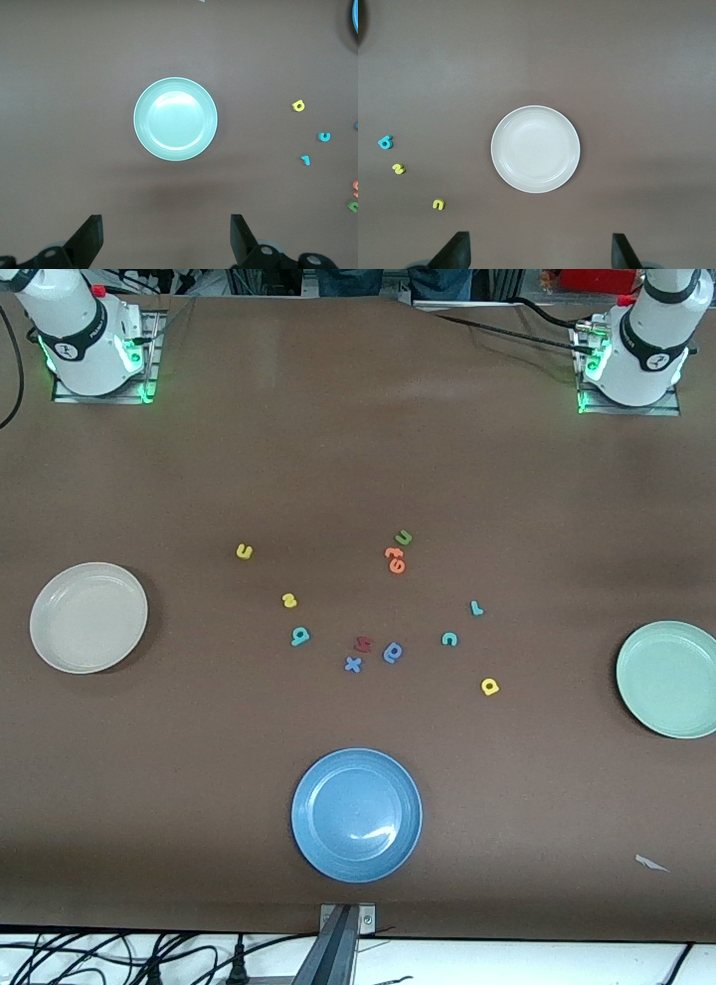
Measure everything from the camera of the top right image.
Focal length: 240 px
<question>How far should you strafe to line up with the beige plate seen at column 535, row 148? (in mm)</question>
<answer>38mm left.</answer>
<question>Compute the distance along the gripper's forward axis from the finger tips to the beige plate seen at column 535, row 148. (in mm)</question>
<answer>397mm.</answer>
